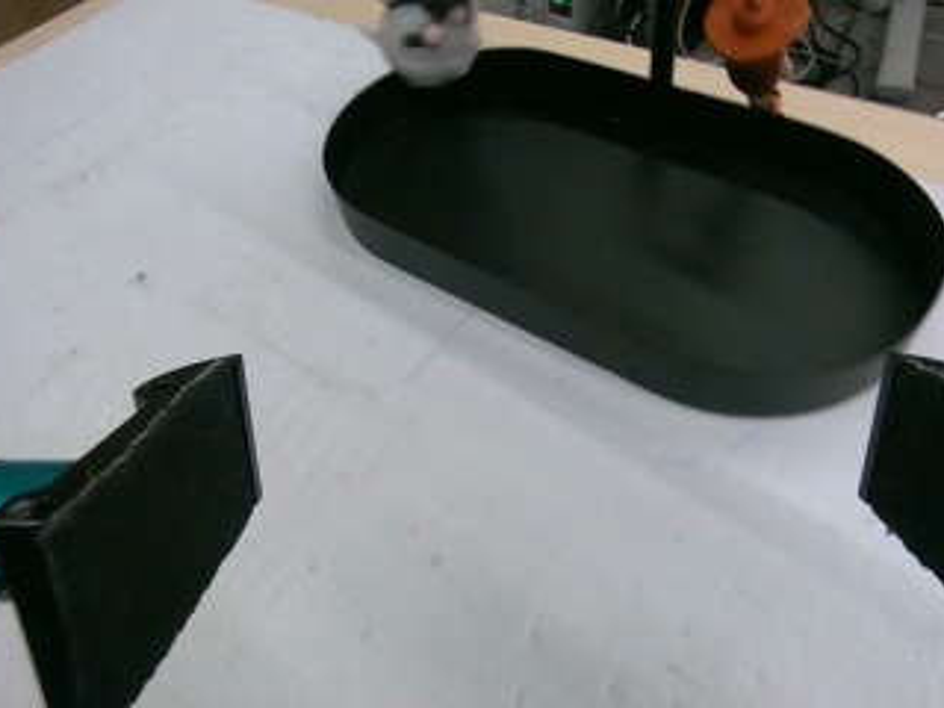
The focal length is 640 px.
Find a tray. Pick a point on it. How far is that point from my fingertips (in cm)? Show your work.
Where the fingertips would meet: at (539, 390), depth ~ 11.2 cm
Tray: at (632, 207), depth ~ 31.9 cm
Forward = object depth - fingertip depth = 31.9 - 11.2 = 20.7 cm
Right of the fingertips ~ 6.3 cm
Down from the fingertips ~ -7.9 cm
Total distance = sqrt(forward**2 + right**2 + down**2) = sqrt(20.7**2 + 6.3**2 + (-7.9)**2) = 23.0 cm
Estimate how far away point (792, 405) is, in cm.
23.7
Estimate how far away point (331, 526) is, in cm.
23.8
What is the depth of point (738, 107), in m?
0.312
